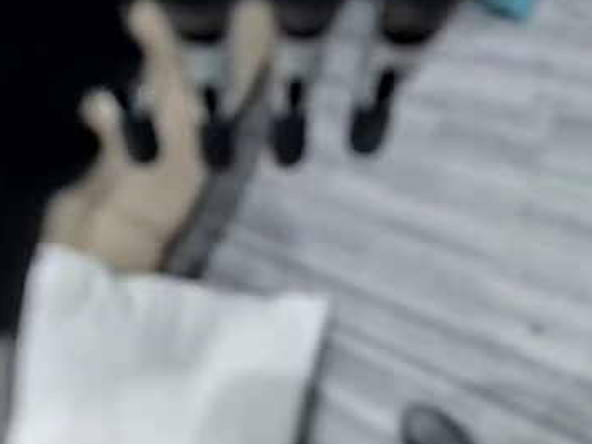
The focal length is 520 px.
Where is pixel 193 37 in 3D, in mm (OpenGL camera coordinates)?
(-23, 41, -119)

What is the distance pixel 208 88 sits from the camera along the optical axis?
0.136m

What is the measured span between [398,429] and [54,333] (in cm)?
35.3

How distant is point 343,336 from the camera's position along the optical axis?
58.9cm

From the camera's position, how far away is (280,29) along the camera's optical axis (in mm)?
123

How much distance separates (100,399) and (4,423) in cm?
32.8

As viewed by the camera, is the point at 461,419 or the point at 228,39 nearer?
the point at 228,39

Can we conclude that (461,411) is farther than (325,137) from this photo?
No

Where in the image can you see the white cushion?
(157, 434)

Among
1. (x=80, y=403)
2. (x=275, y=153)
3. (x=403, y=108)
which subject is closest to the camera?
(x=275, y=153)

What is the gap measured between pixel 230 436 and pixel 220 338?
0.083m

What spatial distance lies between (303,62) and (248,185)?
21.99 inches

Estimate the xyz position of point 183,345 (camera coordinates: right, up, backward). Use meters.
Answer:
(-0.092, -0.101, -0.421)

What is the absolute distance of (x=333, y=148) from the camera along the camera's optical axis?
26.66 inches

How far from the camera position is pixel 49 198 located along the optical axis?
61 mm

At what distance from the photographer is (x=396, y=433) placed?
0.545 metres

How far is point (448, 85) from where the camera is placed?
0.670m

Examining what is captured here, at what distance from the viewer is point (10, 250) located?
0.060 meters
